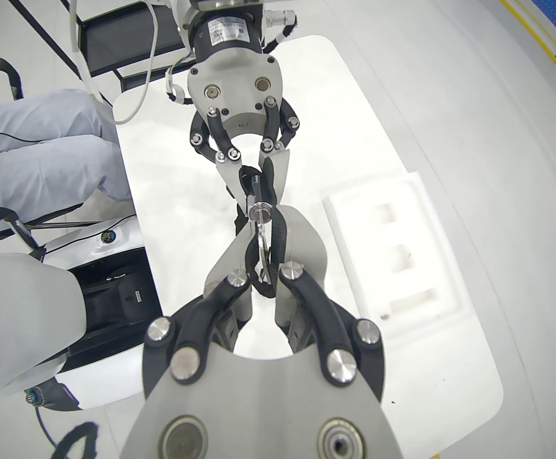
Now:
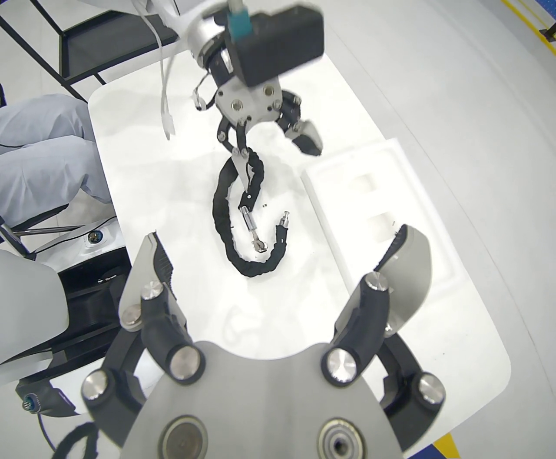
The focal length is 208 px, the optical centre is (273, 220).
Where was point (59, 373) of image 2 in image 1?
[65, 369]
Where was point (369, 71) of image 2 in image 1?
[386, 85]
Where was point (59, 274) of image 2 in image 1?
[70, 270]
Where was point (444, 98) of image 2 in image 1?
[457, 117]
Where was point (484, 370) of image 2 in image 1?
[479, 397]
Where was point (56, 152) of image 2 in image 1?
[75, 151]
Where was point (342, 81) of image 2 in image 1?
[367, 106]
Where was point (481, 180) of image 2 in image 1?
[486, 203]
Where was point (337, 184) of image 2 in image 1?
[358, 213]
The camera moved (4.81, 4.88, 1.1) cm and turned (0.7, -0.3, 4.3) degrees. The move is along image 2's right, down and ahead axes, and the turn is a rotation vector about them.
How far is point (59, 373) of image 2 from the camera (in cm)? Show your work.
Match in image 1: (65, 369)
Lens distortion: too large to triangulate
Estimated depth ≈ 56.3 cm
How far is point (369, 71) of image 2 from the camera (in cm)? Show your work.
Match in image 1: (386, 85)
Lens distortion: too large to triangulate
Estimated depth ≈ 128.2 cm
